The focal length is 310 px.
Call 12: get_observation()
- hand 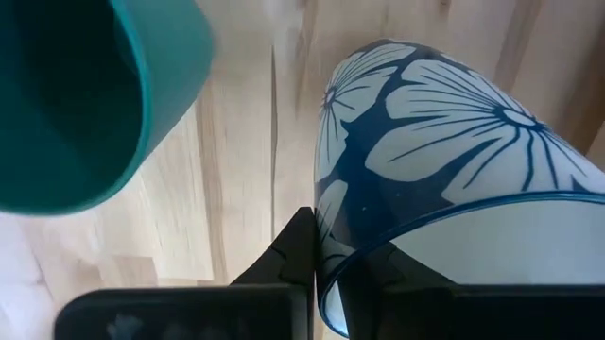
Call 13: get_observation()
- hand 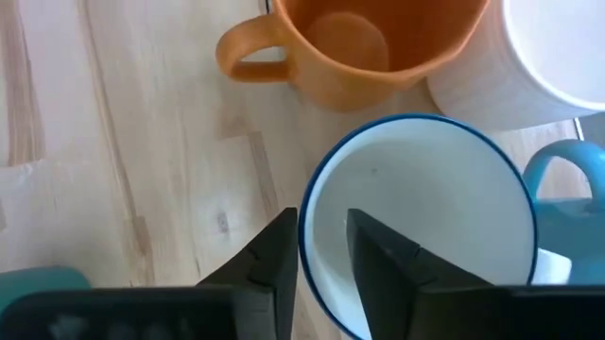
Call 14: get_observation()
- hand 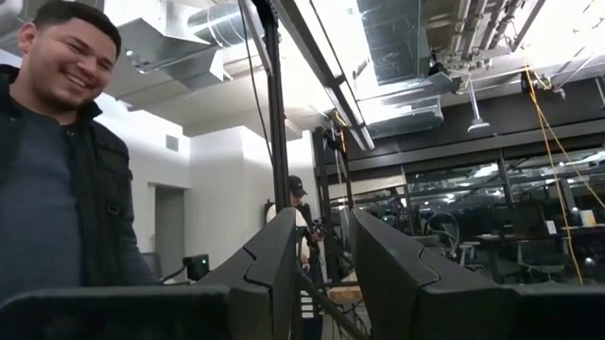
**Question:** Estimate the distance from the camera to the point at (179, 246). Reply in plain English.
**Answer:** I'd estimate 469.9 centimeters.

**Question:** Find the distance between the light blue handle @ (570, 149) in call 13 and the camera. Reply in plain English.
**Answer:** Roughly 14.1 centimeters from the viewpoint.

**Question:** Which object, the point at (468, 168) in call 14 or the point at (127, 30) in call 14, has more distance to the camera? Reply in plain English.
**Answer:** The point at (468, 168) in call 14, by depth.

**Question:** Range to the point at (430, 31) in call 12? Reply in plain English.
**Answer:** It's 15.6 centimeters away.

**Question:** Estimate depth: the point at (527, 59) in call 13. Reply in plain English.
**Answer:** 12.7 centimeters from the camera.

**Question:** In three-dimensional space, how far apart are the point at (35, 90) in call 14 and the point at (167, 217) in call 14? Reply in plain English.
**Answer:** Looks like 468.6 centimeters.

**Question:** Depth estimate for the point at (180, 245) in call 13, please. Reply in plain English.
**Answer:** It's about 25.3 centimeters away.

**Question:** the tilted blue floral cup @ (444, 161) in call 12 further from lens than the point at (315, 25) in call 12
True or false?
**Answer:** False

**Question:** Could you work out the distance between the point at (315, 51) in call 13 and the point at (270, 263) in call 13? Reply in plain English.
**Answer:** That's roughly 8.6 centimeters.

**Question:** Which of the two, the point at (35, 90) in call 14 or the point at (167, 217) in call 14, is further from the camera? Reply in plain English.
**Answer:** The point at (167, 217) in call 14 is the farther one.

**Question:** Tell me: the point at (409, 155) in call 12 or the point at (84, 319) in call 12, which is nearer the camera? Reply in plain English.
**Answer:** The point at (84, 319) in call 12, by the look of it.

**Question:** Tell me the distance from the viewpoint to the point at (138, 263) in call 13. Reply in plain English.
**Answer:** Close to 25.1 centimeters.

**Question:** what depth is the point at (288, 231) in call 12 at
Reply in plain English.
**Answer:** It's 8.4 centimeters away.

